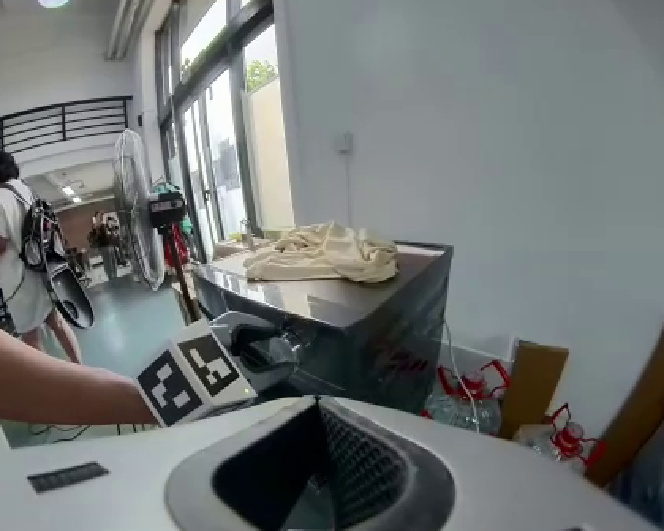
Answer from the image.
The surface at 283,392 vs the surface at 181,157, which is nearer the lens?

The surface at 283,392

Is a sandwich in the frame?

Nope

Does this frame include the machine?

Yep

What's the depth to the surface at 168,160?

About 329.6 cm

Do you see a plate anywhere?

Nope

